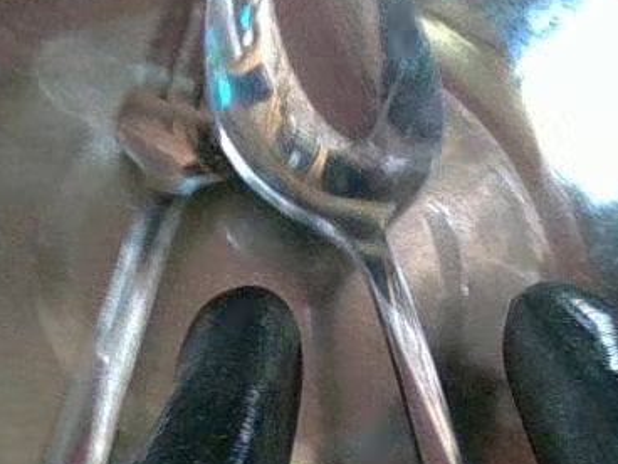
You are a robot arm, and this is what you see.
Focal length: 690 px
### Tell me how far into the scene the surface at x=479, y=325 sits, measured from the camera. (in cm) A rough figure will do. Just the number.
13

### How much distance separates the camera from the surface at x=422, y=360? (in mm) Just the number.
112

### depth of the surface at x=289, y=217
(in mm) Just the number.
127

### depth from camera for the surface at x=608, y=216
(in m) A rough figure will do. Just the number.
0.14

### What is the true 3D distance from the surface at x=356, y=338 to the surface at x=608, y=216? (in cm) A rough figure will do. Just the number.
6

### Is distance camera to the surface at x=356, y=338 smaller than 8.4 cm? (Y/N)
N

